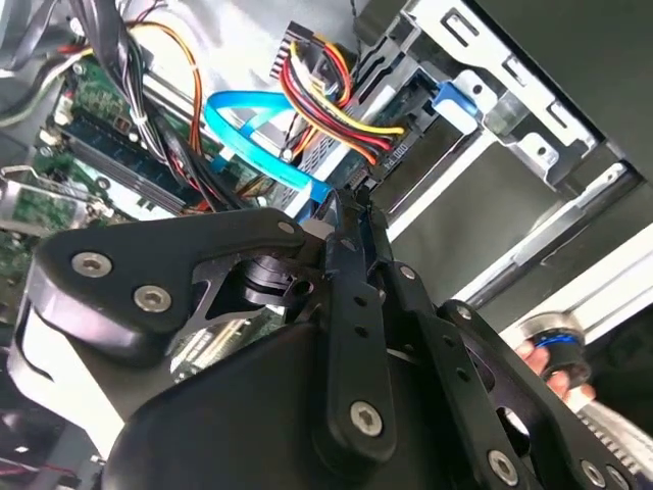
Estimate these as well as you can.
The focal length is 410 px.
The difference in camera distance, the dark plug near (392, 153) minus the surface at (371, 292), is 0.051 m.
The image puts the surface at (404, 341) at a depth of 0.103 m.
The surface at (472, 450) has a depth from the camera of 0.066 m.
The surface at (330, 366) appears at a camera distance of 0.069 m.
